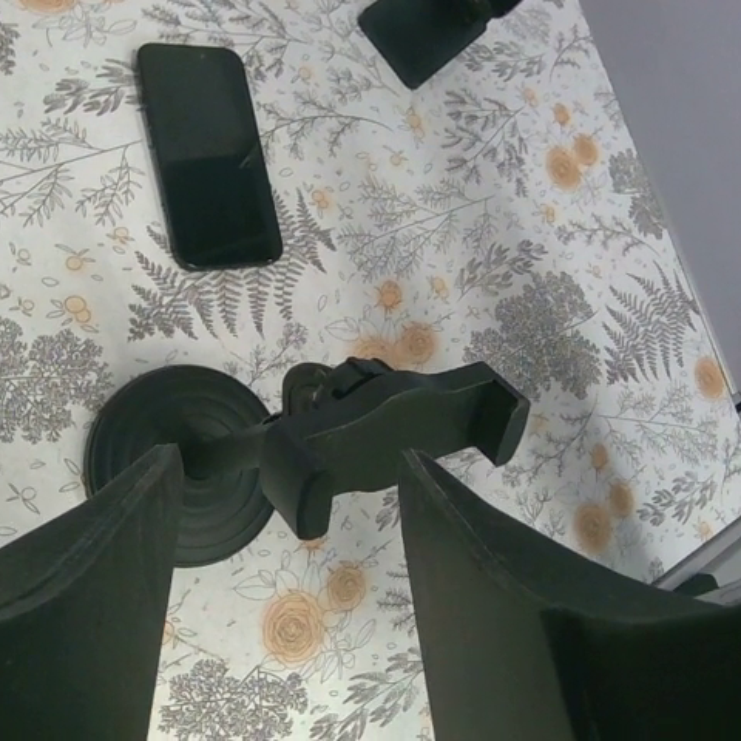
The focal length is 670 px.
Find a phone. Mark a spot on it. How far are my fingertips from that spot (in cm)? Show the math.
Where the fingertips would meet: at (293, 461), depth ~ 14.9 cm
Phone: at (224, 232), depth ~ 40.9 cm
Ahead = object depth - fingertip depth = 40.9 - 14.9 = 26.0 cm
Right of the fingertips ~ -4.6 cm
Down from the fingertips ~ -10.8 cm
Straight-line distance = sqrt(ahead**2 + right**2 + down**2) = sqrt(26.0**2 + (-4.6)**2 + (-10.8)**2) = 28.5 cm
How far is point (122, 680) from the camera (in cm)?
9.8
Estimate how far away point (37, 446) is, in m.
0.345
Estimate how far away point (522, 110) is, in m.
0.567
